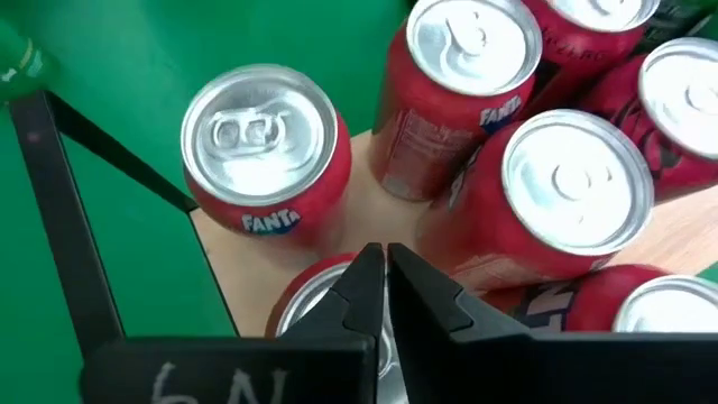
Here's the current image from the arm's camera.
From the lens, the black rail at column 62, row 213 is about 4.0 inches away.
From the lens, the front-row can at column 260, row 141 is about 5.0 inches away.
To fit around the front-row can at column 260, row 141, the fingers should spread 2.4 inches.
